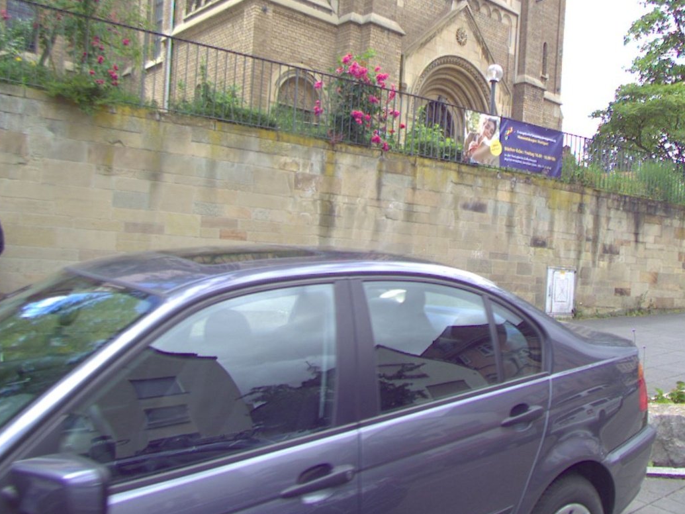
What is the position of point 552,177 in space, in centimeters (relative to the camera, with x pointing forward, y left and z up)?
(1198, -392, 143)

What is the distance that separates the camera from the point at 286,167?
9119mm

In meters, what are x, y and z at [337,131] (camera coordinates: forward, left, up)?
(10.13, 0.05, 1.86)

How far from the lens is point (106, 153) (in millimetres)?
7915

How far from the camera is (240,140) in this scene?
28.7 ft

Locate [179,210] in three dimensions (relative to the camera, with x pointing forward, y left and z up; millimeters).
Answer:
(8380, 2023, 562)

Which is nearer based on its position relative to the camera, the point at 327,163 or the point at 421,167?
the point at 327,163

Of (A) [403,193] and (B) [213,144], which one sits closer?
(B) [213,144]

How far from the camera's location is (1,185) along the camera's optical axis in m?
7.40

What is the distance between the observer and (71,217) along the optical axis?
25.5 feet

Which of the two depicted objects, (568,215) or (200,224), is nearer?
(200,224)

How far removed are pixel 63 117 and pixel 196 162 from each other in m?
1.57

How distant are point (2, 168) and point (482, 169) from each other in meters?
7.04

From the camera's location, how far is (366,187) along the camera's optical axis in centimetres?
979

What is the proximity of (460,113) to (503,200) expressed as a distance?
1.62m

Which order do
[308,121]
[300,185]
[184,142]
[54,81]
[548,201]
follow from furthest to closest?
1. [548,201]
2. [308,121]
3. [300,185]
4. [184,142]
5. [54,81]

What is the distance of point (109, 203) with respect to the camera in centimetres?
798

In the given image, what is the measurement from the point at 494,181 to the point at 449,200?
1027mm

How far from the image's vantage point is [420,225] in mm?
10306

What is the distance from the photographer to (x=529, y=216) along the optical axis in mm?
11521

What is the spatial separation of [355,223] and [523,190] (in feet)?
11.5

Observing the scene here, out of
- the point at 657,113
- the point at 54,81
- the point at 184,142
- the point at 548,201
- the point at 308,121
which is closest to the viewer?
the point at 54,81

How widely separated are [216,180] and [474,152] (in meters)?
4.67
